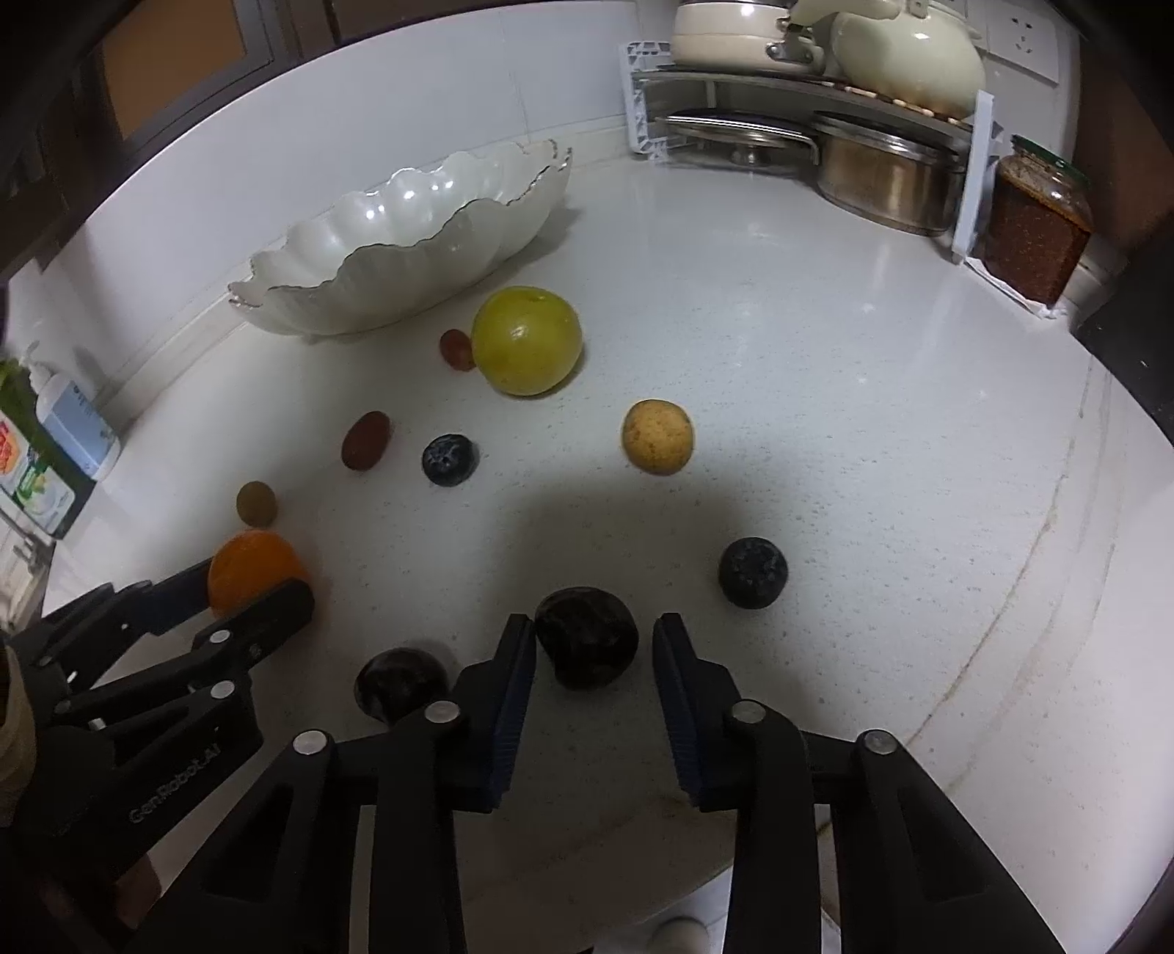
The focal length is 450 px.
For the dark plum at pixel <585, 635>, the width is 1.0 inches.
